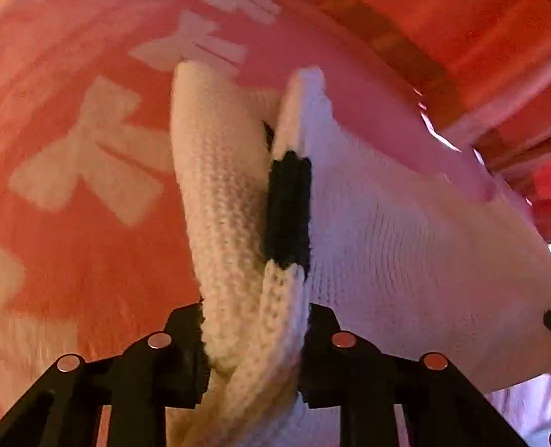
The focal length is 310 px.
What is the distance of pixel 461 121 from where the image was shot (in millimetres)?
414

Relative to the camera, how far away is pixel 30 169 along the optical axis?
0.480 feet

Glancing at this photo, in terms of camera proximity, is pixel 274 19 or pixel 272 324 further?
pixel 274 19

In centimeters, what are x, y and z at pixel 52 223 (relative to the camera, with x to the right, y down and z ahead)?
(-12.9, 0.2, 14.7)

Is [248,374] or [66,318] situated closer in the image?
[248,374]

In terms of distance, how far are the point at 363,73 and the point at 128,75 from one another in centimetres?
32.5

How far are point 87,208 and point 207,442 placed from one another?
0.15 m

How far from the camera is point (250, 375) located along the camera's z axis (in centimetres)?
7.4

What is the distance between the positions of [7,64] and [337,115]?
327 millimetres

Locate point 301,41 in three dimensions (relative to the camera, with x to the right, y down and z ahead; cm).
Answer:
(3.8, -23.2, 34.7)

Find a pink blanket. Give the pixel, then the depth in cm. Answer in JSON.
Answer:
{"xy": [3, 157], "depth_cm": 13.6}

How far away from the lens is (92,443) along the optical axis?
0.05 metres

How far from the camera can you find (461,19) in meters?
0.31

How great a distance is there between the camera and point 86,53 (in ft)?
0.62

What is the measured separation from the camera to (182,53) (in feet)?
0.80

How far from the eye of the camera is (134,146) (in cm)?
19.1

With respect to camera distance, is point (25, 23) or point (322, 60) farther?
point (322, 60)

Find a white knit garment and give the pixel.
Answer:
[402,257]

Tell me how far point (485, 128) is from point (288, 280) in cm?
51.6
